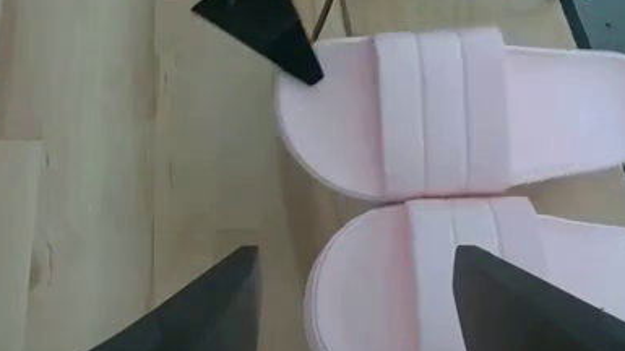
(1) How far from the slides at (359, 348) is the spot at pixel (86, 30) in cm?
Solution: About 40.5 cm.
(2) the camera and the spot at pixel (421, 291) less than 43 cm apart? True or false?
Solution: True.
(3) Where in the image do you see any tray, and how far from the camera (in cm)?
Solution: No tray in view, so I can't say.
